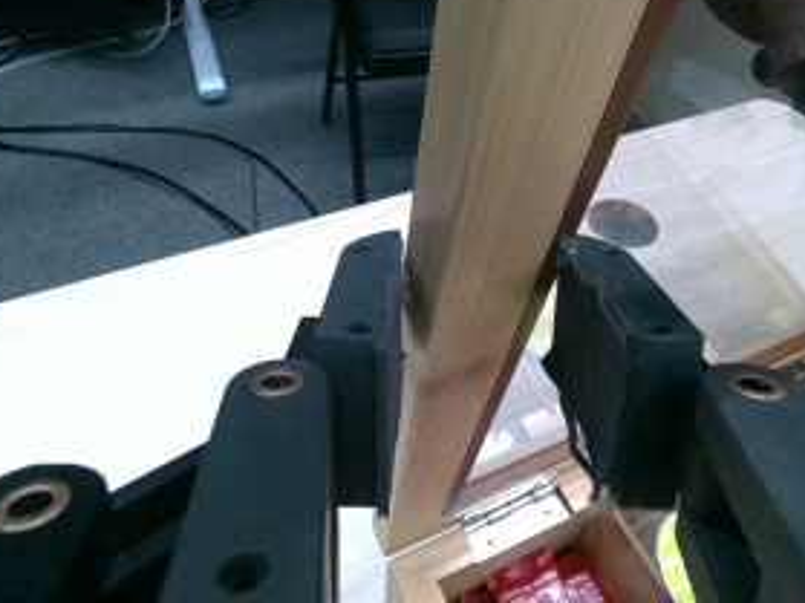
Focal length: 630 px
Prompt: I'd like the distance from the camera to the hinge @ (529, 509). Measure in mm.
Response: 220 mm

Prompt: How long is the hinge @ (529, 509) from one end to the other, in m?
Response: 0.037 m

